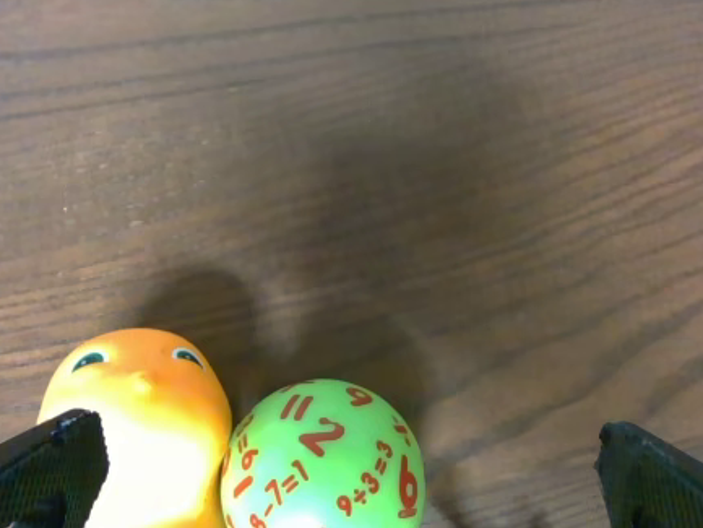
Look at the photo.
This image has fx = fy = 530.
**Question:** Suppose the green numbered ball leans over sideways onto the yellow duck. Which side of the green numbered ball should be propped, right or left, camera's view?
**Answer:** left

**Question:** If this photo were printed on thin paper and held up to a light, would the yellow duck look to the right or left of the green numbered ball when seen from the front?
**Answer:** left

